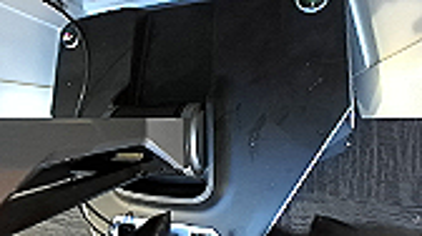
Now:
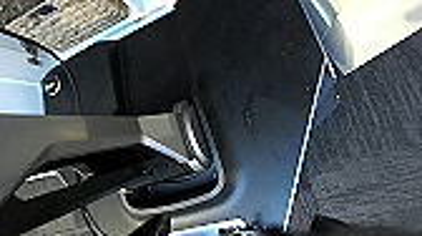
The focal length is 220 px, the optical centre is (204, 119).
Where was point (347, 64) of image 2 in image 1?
[370, 110]
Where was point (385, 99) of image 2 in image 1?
[392, 153]
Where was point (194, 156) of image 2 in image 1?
[189, 164]
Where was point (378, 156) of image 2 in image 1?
[362, 204]
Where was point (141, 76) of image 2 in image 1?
[162, 57]
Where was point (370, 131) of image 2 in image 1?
[365, 178]
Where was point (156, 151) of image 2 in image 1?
[154, 154]
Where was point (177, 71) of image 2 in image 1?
[198, 65]
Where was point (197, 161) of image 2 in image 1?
[191, 169]
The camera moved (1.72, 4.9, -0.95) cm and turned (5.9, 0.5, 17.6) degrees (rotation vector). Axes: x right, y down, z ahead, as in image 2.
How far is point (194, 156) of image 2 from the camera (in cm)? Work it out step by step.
Match in image 1: (189, 164)
Lens distortion: small
Corrected for the turn = (189, 164) rotated by (-5.9, -0.5, -17.6) degrees = (205, 191)
Disparity in y = 191 - 156 = 35 px
Pixels from centre = 191 - 119 = 72 px
Depth = (focal length * move down - pixels from centre * move ahead) / disparity = (220 * 4.9 - 72 * (-0.95)) / 35 = (1078 - (-68.4)) / 35 = 1146.4 / 35 = 32.8 cm
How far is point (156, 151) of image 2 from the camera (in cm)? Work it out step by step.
Match in image 1: (154, 154)
Lens distortion: small
Corrected for the turn = (154, 154) rotated by (-5.9, -0.5, -17.6) degrees = (168, 192)
Disparity in y = 192 - 151 = 41 px
Pixels from centre = 192 - 119 = 73 px
Depth = (focal length * move down - pixels from centre * move ahead) / disparity = (220 * 4.9 - 73 * (-0.95)) / 41 = (1078 - (-69.35)) / 41 = 1147.35 / 41 = 28.0 cm
